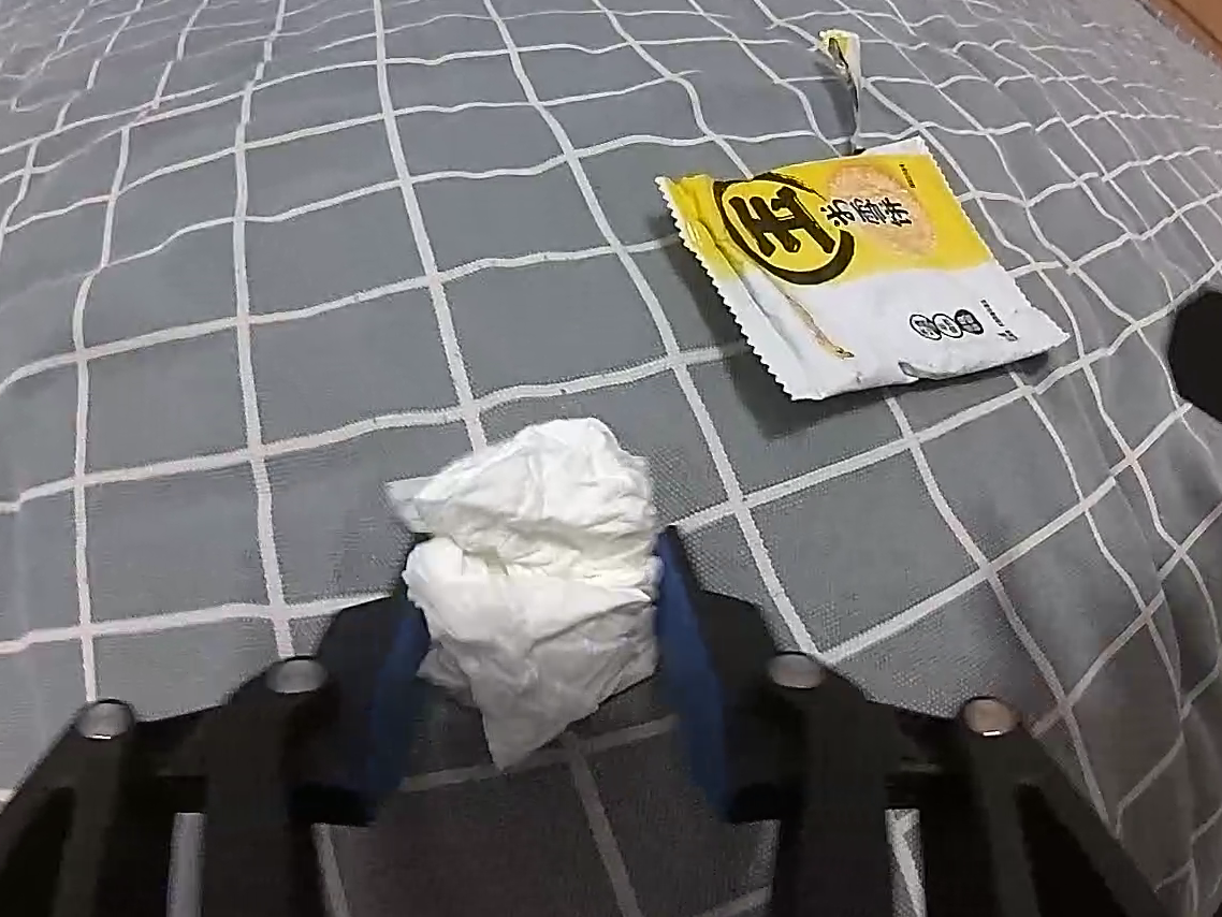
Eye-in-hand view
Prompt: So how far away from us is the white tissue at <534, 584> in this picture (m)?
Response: 0.097

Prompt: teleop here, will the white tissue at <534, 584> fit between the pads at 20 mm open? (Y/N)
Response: N.

